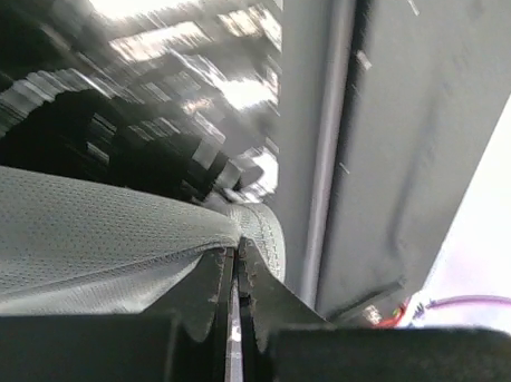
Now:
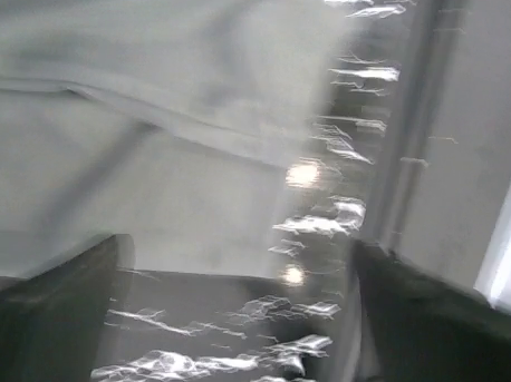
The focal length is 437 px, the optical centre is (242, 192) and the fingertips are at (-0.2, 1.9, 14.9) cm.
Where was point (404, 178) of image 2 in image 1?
[335, 95]
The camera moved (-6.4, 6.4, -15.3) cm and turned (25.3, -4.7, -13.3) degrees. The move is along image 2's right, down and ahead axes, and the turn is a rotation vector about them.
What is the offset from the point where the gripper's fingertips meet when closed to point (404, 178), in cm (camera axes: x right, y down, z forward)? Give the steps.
Same point in image 1: (335, 95)
Lens distortion: small
Without the rotation = (335, 95) rotated by (-25.3, 4.7, 13.3) degrees = (372, 319)
Shift in y = 319 − 178 = 141 px
Pixels from centre = 319 − 192 = 127 px
Depth = (focal length × move down − pixels from centre × move ahead) ÷ shift = (437 × 6.4 − 127 × (-15.3)) ÷ 141 = (2796.8 − (-1943.1)) ÷ 141 = 4739.9 ÷ 141 = 33.6 cm
Right of the camera = (x − centre x) × depth ÷ focal length = (404 − 242) × 33.6 ÷ 437 = 12.5 cm
Down from the camera = (y − centre y) × depth ÷ focal length = (178 − 192) × 33.6 ÷ 437 = -1.1 cm
Offset = (right, down, depth) − fingertips = (12.5, -1.1, 33.6) − (-0.2, 1.9, 14.9) = (12.7, -3.0, 18.7) cm
Would the fingertips close on that exact spot? no
